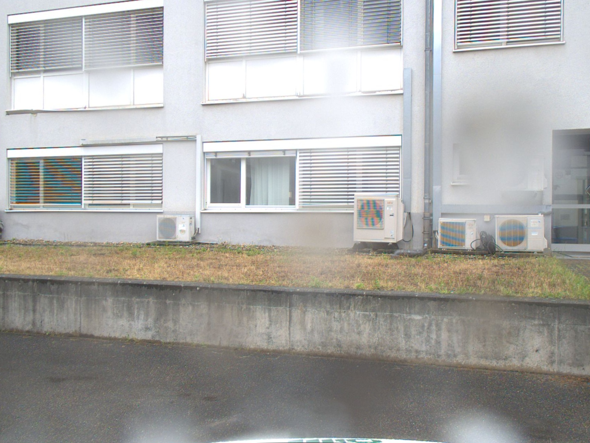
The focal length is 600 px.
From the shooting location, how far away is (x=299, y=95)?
1222 centimetres

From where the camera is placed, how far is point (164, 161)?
43.1ft

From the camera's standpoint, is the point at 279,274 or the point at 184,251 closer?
the point at 279,274

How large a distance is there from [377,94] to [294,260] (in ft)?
12.9

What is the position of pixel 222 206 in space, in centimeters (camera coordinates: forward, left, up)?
(1285, 155, 32)

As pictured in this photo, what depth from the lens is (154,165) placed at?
1329cm

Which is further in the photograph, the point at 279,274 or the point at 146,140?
the point at 146,140

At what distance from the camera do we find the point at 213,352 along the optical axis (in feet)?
21.5

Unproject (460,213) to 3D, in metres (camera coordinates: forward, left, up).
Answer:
(11.11, -3.11, 0.14)

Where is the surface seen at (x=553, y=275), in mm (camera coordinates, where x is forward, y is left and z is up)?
(7363, -3218, -642)

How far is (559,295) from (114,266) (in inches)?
238

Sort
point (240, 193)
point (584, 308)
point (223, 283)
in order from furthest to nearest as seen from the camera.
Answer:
1. point (240, 193)
2. point (223, 283)
3. point (584, 308)

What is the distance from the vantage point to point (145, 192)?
52.8ft

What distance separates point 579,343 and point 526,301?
0.59 m

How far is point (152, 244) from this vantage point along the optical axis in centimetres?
1257

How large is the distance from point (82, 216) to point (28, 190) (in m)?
3.42

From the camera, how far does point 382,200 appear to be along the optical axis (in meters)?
11.1

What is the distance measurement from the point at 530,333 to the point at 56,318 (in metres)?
5.46

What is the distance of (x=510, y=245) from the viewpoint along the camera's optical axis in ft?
34.2

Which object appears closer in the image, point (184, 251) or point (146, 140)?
point (184, 251)

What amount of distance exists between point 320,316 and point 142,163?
324 inches

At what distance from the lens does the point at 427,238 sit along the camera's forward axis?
11170mm

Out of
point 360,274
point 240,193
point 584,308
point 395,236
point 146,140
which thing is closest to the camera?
point 584,308
